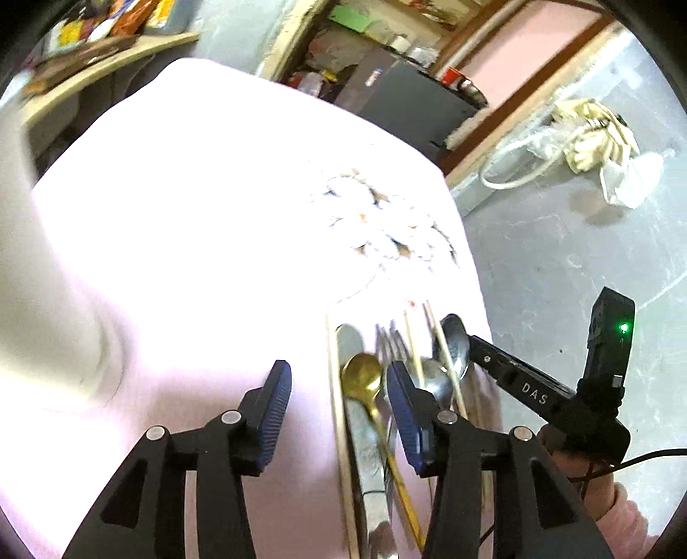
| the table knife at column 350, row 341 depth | 16.6 cm |
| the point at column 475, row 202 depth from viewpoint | 83.7 cm |
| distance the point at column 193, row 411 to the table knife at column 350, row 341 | 10.2 cm |
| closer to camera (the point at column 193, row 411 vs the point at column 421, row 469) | the point at column 421, row 469 |
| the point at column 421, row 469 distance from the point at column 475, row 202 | 99.4 cm |
